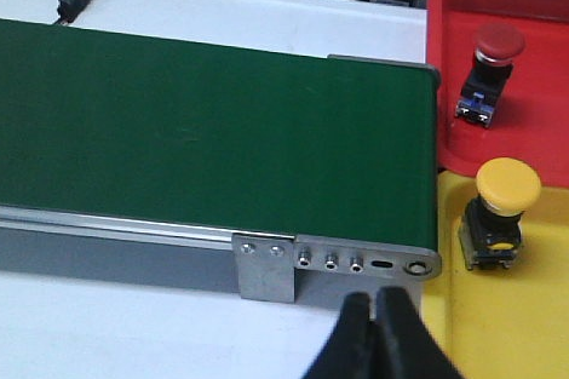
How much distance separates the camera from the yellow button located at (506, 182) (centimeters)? Its depth is about 34.7 centimeters.
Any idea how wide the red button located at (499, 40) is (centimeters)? 3.5 centimeters
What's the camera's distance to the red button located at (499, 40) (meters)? That's 0.432 meters.
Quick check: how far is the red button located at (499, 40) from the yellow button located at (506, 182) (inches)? It's about 5.3 inches.
